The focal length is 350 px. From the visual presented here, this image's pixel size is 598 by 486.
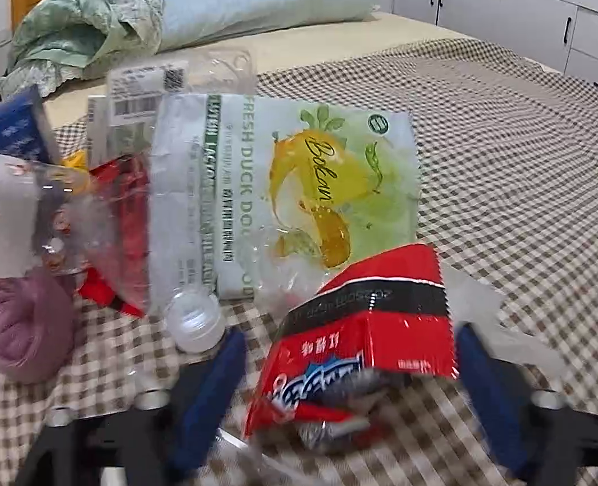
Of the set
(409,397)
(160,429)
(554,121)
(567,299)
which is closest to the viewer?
(160,429)

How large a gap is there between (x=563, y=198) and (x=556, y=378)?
8.90 inches

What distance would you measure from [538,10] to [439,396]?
64.84 inches

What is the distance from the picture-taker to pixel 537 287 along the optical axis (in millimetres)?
204

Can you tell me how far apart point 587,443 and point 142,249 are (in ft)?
0.717

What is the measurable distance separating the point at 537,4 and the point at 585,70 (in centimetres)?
36.6

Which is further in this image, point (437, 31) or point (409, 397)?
point (437, 31)

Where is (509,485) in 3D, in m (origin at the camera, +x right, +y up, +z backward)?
(0.092, -0.114, -0.112)

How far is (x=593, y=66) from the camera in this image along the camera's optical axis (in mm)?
884

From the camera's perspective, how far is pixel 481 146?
1.198 feet

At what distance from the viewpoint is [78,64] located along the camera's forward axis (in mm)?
687

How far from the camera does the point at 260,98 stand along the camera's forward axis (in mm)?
208

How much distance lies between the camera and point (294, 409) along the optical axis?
122 mm

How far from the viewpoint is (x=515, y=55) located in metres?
0.681

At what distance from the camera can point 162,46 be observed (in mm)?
883

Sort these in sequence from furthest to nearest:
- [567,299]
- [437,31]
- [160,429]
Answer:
[437,31] → [567,299] → [160,429]

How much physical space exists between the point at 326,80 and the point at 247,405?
1.760 ft

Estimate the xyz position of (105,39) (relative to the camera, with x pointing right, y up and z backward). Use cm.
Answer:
(-50.7, 49.7, -68.0)

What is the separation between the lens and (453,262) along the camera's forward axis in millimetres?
230

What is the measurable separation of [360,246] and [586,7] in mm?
1503

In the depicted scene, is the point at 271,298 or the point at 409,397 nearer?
the point at 409,397

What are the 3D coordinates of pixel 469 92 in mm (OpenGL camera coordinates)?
(284, 261, -514)

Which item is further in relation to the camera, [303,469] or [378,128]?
[378,128]
